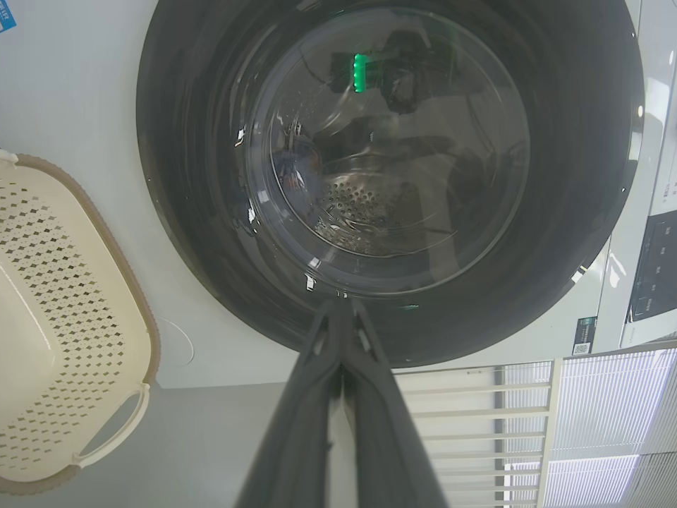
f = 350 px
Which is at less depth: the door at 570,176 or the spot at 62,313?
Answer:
door at 570,176
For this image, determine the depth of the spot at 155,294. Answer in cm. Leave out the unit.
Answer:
48.3
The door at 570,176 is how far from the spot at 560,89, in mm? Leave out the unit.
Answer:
77
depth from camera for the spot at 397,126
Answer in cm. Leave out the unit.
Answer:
36.1
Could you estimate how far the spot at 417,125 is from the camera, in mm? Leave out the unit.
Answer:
357
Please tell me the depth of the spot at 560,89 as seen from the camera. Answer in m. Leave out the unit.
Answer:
0.288
